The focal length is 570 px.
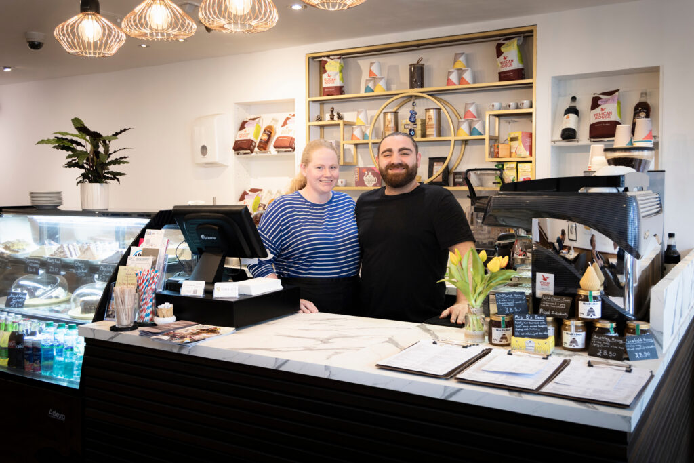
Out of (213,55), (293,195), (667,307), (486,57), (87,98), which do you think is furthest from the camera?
(87,98)

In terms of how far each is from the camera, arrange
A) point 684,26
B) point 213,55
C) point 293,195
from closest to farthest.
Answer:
point 293,195, point 684,26, point 213,55

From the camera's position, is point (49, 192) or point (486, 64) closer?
point (49, 192)

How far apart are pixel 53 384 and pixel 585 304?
2.19 m

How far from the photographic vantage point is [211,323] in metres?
2.15

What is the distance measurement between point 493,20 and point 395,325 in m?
3.57

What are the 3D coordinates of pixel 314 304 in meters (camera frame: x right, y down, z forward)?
(-0.16, 0.35, 2.72)

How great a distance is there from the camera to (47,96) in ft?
25.1

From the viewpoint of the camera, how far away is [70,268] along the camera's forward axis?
291cm

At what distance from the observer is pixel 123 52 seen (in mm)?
6027

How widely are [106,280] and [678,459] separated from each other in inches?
104

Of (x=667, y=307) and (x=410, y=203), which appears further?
(x=410, y=203)

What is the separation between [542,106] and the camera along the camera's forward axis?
4629mm

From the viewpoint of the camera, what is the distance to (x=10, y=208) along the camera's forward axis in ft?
10.4

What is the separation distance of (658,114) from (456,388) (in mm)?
3832

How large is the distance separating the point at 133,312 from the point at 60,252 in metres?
1.12

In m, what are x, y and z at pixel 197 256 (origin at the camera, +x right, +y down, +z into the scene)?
(-0.71, 0.12, 2.71)

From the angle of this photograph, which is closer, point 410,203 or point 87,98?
point 410,203

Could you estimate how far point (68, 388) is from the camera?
2.41m

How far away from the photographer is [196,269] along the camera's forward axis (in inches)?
93.4

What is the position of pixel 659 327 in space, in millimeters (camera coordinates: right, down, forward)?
(950, 290, 1734)

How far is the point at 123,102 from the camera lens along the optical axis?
23.0 feet

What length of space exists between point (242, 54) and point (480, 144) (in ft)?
9.00
